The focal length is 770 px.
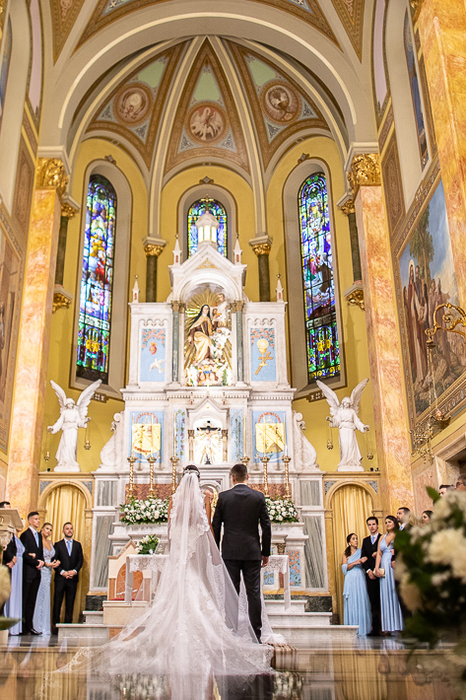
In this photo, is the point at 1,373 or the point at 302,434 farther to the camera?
the point at 302,434

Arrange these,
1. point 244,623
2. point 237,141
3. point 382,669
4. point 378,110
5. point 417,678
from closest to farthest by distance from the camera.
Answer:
1. point 417,678
2. point 382,669
3. point 244,623
4. point 378,110
5. point 237,141

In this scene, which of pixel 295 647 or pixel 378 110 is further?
pixel 378 110

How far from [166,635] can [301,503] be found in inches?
363

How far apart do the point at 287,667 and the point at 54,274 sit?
12.2 metres

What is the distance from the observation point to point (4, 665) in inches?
192

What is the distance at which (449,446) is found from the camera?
1085cm

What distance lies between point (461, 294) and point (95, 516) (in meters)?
8.55

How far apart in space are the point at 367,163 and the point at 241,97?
625 centimetres

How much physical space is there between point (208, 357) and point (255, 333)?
126cm

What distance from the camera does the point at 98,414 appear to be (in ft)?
60.9

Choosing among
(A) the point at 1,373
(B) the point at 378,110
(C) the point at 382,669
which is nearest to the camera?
(C) the point at 382,669

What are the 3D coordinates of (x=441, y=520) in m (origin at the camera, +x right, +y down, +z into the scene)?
(0.75, 0.61, 2.85)

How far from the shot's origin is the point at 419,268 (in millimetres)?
12637

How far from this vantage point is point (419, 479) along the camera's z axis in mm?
12703

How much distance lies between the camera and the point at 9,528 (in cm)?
1028

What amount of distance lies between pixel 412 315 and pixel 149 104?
1094 cm

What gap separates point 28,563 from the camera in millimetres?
9764

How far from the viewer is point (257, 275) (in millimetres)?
20670

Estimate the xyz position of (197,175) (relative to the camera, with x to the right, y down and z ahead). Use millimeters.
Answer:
(-1017, -4983, 21899)

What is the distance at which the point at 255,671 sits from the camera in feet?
15.6

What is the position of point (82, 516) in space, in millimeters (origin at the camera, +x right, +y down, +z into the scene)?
(-2880, 3155, 14870)

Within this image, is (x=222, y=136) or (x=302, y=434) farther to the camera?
(x=222, y=136)
